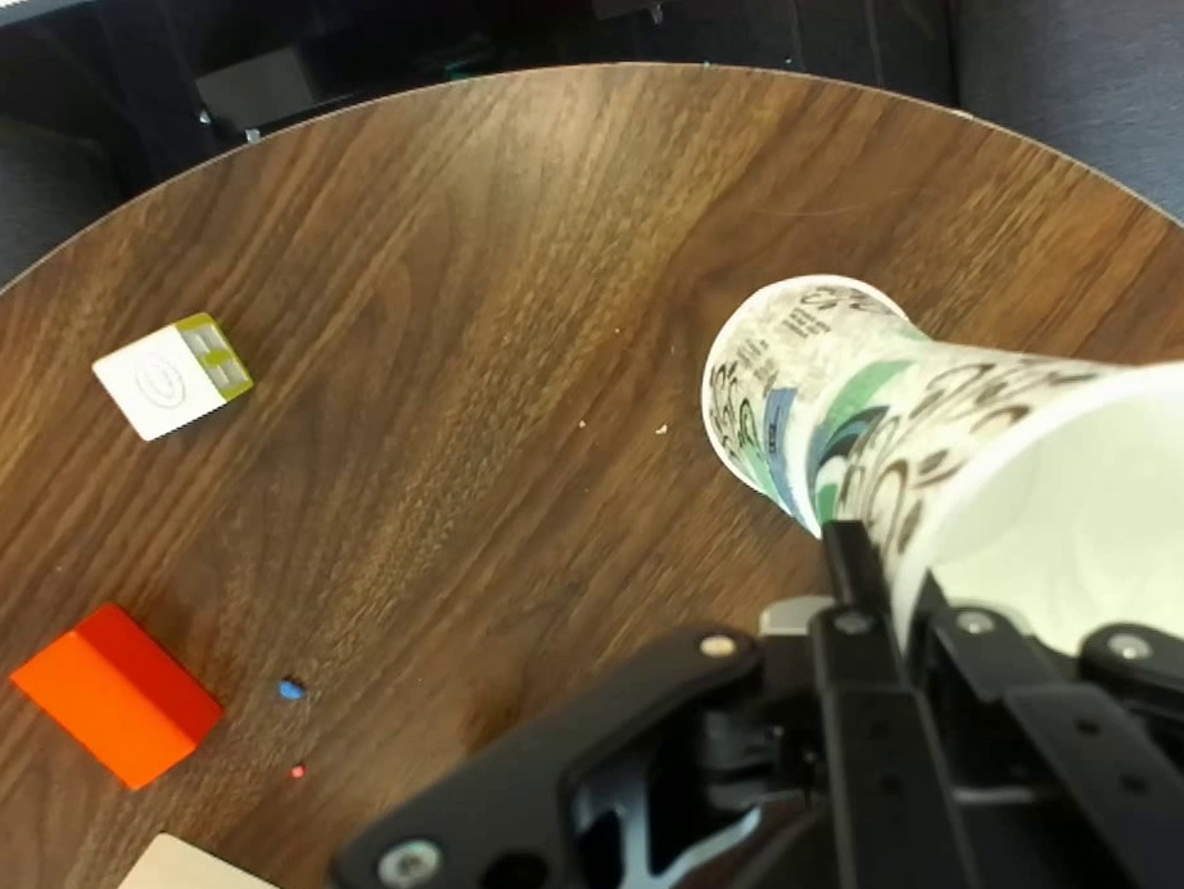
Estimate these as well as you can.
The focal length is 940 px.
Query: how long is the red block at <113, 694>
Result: ~6.0 cm
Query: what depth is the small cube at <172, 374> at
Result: ~30.6 cm
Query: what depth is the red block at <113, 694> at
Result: ~33.1 cm
